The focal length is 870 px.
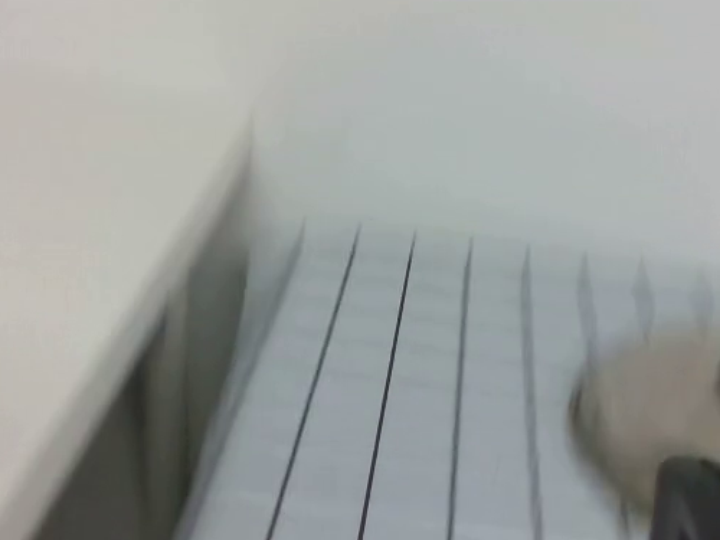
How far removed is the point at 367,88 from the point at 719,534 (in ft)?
2.114

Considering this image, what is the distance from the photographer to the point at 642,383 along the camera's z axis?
581 mm

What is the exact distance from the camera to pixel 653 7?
25.76 inches

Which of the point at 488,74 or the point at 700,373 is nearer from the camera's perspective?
the point at 700,373

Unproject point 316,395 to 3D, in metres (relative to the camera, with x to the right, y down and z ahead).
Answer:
(-0.029, 0.084, 0.578)

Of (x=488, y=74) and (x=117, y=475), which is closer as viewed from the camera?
(x=488, y=74)

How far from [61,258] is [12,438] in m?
0.166

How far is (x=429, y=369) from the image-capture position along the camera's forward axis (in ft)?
2.009

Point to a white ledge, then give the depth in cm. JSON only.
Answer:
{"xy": [55, 303], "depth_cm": 50.5}

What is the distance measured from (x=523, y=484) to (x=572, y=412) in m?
0.081

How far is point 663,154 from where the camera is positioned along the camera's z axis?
70.9 cm

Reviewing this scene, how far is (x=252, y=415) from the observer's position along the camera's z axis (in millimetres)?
556

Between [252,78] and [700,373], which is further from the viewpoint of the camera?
[252,78]

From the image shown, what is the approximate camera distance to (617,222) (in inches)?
29.17

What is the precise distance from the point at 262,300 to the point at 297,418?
19.3 cm

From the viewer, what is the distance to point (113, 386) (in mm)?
488

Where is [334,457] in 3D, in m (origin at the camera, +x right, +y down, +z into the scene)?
(-0.015, 0.114, 0.525)

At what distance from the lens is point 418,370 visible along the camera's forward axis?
2.000 ft
